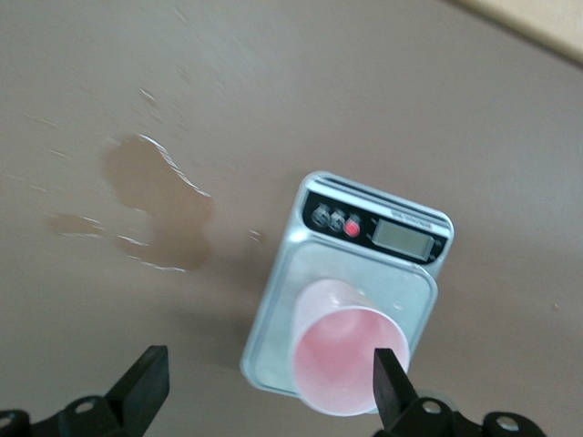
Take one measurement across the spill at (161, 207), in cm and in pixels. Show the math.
Physical span ≈ 11.6 cm
Edge pixels: (148, 137), (173, 268)
Span in pixels = √((173 - 148)² + (268 - 137)²) = 133 px
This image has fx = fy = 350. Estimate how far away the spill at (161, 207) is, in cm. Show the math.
Depth = focal length × physical span / span in pixels = 350 × 11.6 / 133 = 30.5 cm
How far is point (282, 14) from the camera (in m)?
0.287
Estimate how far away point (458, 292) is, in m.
0.355
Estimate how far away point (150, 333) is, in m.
0.328
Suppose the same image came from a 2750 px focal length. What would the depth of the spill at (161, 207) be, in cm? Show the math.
Depth = focal length × physical span / span in pixels = 2750 × 11.6 / 133 = 239.8 cm
